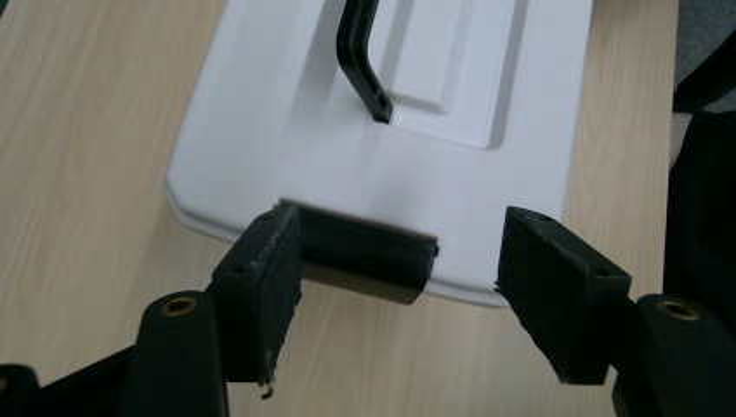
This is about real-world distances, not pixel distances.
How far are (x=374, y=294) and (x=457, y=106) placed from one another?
96mm

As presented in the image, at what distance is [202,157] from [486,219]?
126mm

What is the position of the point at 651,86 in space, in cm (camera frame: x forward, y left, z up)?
(34.1, -25.9, 11.2)

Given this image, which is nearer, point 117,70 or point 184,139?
point 184,139

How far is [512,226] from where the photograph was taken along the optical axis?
0.096 m

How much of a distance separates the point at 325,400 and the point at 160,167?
0.229 m

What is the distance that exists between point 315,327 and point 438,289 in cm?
15.6

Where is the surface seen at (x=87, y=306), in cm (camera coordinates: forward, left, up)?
(28.9, 21.7, -7.6)

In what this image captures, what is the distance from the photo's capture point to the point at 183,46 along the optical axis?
0.335 meters

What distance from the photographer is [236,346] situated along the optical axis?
7.1 cm

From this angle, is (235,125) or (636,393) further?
(235,125)

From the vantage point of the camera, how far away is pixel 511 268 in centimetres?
9.7

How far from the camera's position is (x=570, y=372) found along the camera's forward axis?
0.249 feet

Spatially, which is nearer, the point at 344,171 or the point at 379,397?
the point at 344,171

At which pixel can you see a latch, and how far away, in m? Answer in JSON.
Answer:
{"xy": [363, 252], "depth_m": 0.157}

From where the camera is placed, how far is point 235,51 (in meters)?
0.173

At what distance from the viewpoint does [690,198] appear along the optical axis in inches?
14.52

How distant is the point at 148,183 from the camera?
309mm
